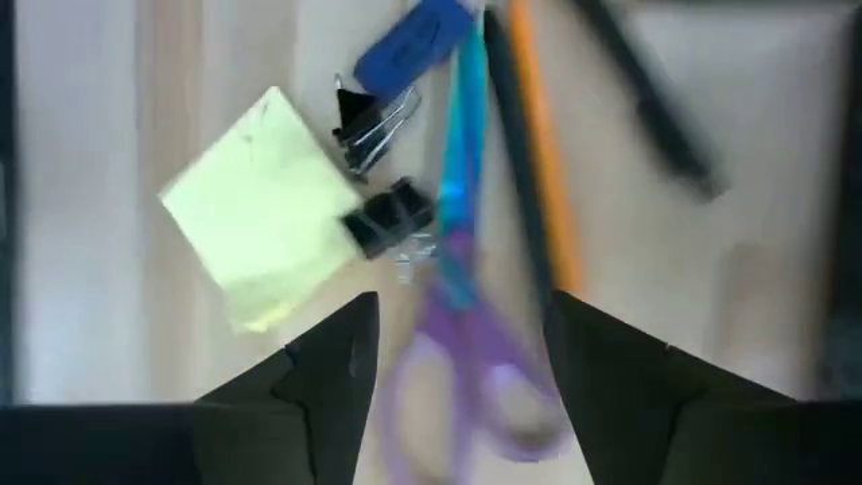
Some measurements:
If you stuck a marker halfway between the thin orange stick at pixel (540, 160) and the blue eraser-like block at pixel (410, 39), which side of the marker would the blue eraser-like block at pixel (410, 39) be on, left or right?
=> left
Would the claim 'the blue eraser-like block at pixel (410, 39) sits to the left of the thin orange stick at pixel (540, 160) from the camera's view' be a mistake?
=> no
